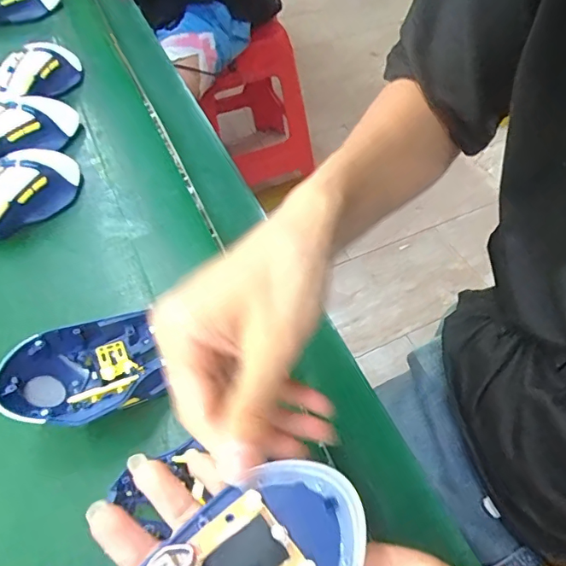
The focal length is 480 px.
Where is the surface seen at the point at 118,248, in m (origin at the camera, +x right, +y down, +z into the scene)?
(-0.149, -0.030, 0.468)

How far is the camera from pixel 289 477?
8.30 inches

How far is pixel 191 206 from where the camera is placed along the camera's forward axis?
1.670ft

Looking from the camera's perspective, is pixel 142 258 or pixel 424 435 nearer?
pixel 424 435

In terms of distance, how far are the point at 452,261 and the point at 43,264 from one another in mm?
1150

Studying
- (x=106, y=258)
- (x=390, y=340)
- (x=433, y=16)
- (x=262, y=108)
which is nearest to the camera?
(x=433, y=16)

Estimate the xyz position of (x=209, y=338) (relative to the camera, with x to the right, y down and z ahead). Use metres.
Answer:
(-0.031, 0.025, 0.217)

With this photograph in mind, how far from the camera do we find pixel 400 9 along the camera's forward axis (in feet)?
6.648

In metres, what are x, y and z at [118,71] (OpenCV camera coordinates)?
(-0.215, -0.280, 0.695)

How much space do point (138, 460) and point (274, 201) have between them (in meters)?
1.336

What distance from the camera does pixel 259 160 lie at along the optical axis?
1.413 m

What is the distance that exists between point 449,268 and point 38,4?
1.082 m

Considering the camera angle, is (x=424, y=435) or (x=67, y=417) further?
(x=424, y=435)

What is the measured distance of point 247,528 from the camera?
0.195 meters

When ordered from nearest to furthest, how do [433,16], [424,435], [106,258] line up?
[433,16] → [424,435] → [106,258]

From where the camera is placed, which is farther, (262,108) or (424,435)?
(262,108)

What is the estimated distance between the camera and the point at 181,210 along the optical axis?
503 millimetres

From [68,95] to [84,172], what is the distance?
0.150 meters

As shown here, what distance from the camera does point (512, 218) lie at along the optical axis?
0.301 metres

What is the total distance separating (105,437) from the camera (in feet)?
1.164

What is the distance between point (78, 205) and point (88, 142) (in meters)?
0.109

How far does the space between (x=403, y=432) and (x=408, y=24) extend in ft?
1.067

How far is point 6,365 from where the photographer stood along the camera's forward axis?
0.346 meters
